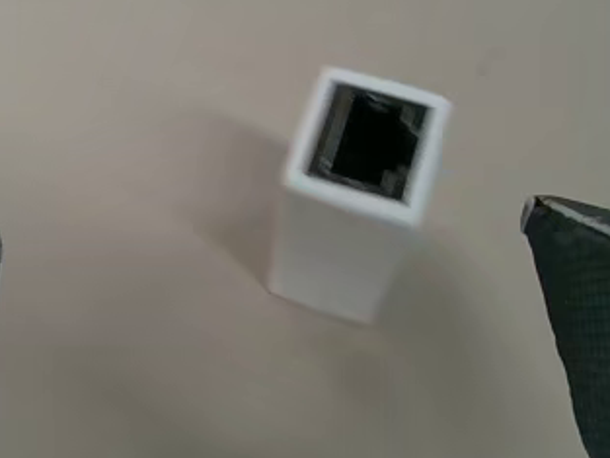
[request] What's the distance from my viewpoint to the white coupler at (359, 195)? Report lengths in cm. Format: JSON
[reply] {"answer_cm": 10}
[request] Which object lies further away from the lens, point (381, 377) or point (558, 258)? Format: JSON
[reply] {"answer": "point (381, 377)"}
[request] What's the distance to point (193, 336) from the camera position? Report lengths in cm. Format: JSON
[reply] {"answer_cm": 12}
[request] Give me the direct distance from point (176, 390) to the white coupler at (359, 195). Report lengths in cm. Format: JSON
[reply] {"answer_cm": 4}
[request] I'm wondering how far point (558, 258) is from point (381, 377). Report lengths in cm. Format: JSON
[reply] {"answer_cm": 3}
